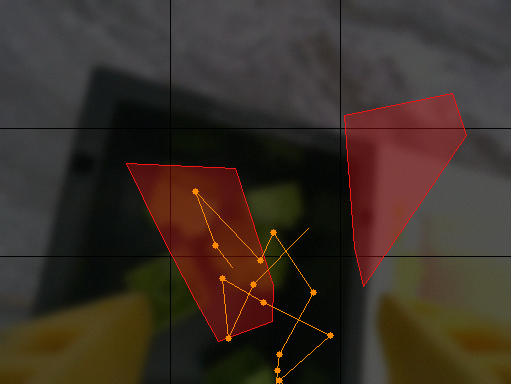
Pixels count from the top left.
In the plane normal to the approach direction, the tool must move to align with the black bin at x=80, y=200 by 6cm to the left and 3cm up.
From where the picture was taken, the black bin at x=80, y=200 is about 10cm away.
